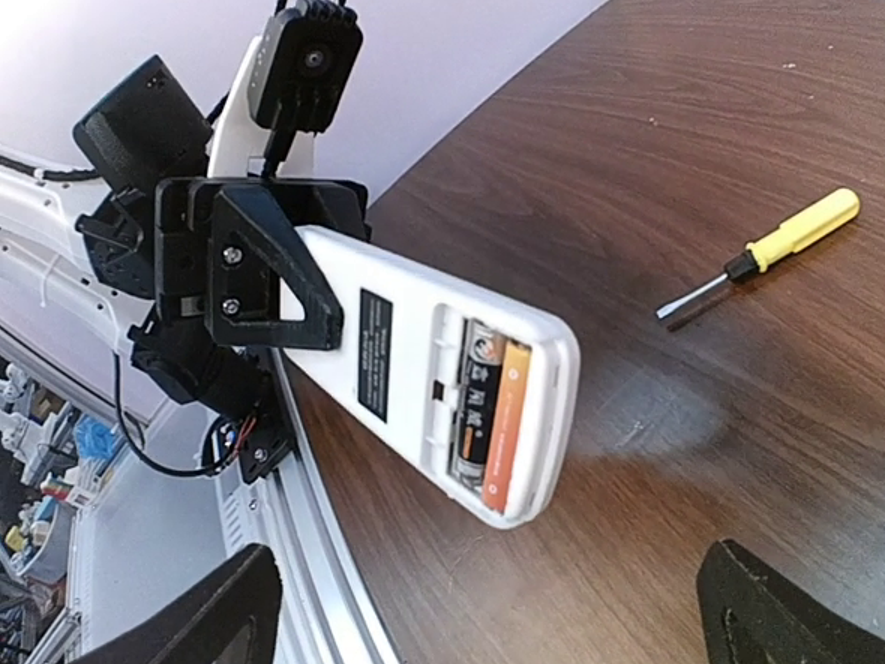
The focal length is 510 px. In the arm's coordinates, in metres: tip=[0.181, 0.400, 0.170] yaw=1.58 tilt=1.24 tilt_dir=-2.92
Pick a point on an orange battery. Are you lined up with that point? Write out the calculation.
Orange battery: pixel (507, 420)
Going straight down, the gripper lands at: (677, 631)
Error right in the picture ≈ 0.008 m (as if seen from straight overhead; perspective puts the point's pixel left of the landing spot)
Error up in the picture ≈ 0.033 m
Picture right, in the arm's axes = (cos(yaw), sin(yaw)) = (cos(1.58), sin(1.58)) = (-0.009, 1.000)
Picture up, in the arm's axes = (-sin(yaw), cos(yaw)) = (-1.000, -0.009)
Move = error right × picture right + error up × picture up = 0.008 × (-0.009, 1.000) + 0.033 × (-1.000, -0.009) = (-0.033, 0.008) m
Target = tip + move = (0.181, 0.400) + (-0.033, 0.008) = (0.148, 0.408) m
Distance to move = √((-0.033)² + 0.008²) = 0.034 m
Lined up (within 0.02 m)? 0.034 ≥ 0.02, so no
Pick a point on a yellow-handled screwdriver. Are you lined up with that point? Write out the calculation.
Yellow-handled screwdriver: pixel (837, 207)
Going straight down, the gripper lands at: (677, 631)
Error right in the picture ≈ 0.159 m
Error up in the picture ≈ 0.189 m
Picture right, in the arm's axes = (cos(yaw), sin(yaw)) = (cos(1.58), sin(1.58)) = (-0.009, 1.000)
Picture up, in the arm's axes = (-sin(yaw), cos(yaw)) = (-1.000, -0.009)
Move = error right × picture right + error up × picture up = 0.159 × (-0.009, 1.000) + 0.189 × (-1.000, -0.009) = (-0.190, 0.157) m
Target = tip + move = (0.181, 0.400) + (-0.190, 0.157) = (-0.009, 0.557) m
Distance to move = √((-0.190)² + 0.157²) = 0.246 m
Lined up (within 0.02 m)? 0.246 ≥ 0.02, so no
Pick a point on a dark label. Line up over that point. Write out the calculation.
Dark label: pixel (374, 308)
Going straight down, the gripper lands at: (677, 631)
Error right in the picture ≈ -0.023 m
Error up in the picture ≈ 0.072 m
Picture right, in the arm's axes = (cos(yaw), sin(yaw)) = (cos(1.58), sin(1.58)) = (-0.009, 1.000)
Picture up, in the arm's axes = (-sin(yaw), cos(yaw)) = (-1.000, -0.009)
Move = error right × picture right + error up × picture up = -0.023 × (-0.009, 1.000) + 0.072 × (-1.000, -0.009) = (-0.072, -0.024) m
Target = tip + move = (0.181, 0.400) + (-0.072, -0.024) = (0.109, 0.376) m
Distance to move = √((-0.072)² + (-0.024)²) = 0.076 m
Lined up before the move (within 0.02 m)? 0.076 ≥ 0.02, so no
